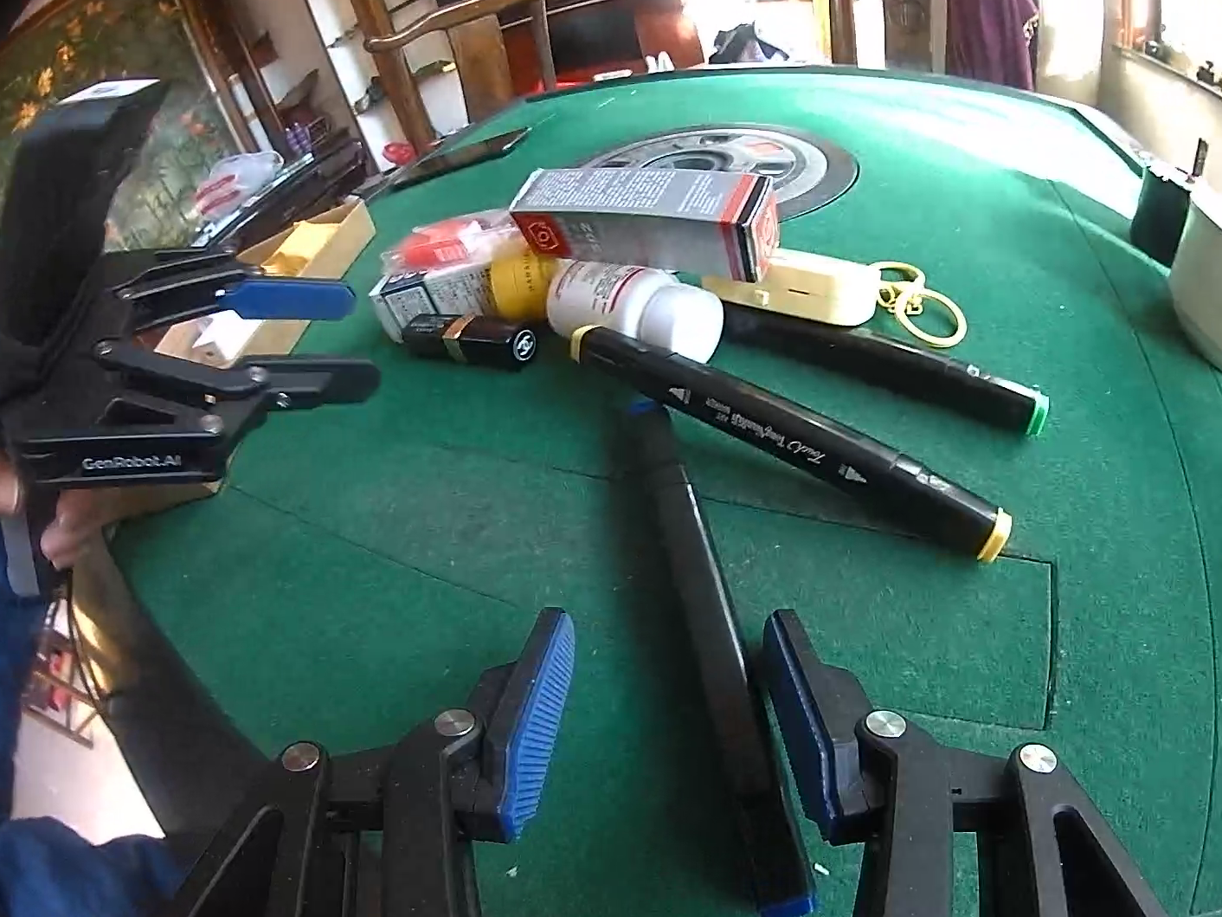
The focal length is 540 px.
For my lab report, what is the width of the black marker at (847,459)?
16mm
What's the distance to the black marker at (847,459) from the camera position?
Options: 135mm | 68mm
135mm
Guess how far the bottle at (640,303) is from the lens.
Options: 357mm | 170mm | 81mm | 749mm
170mm
